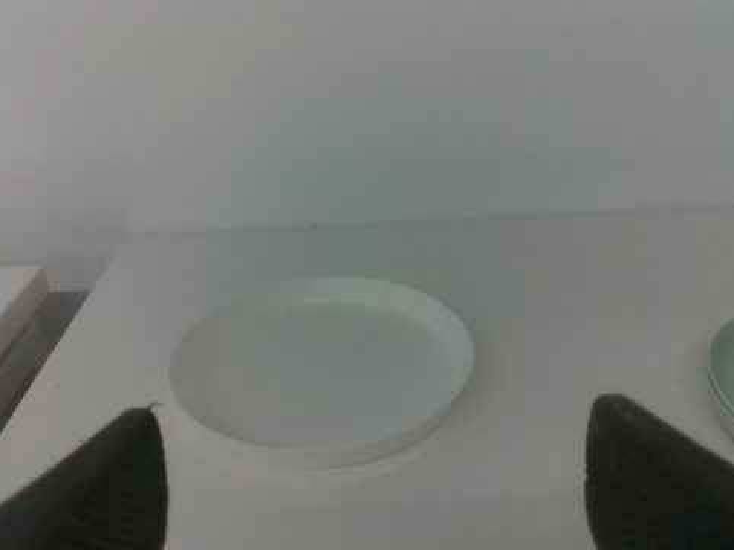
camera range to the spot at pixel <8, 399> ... 524 millimeters
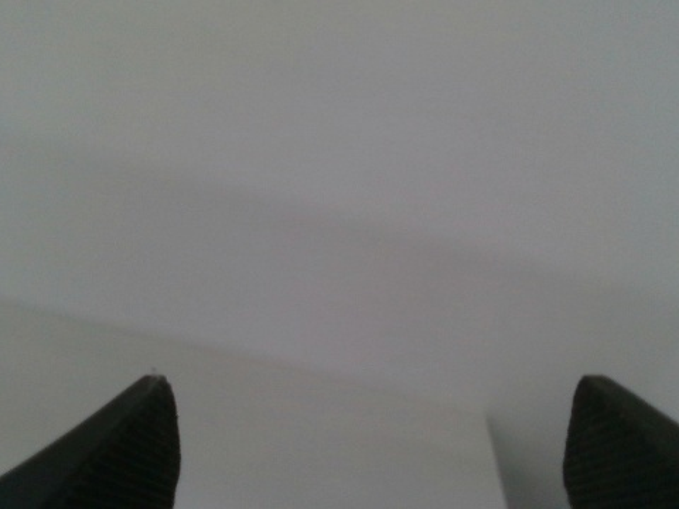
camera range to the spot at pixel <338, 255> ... 578 millimeters
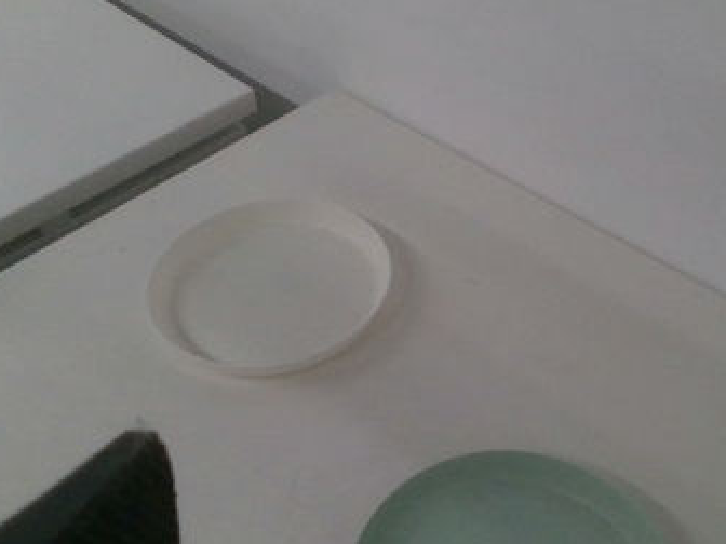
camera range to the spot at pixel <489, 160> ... 839 millimeters
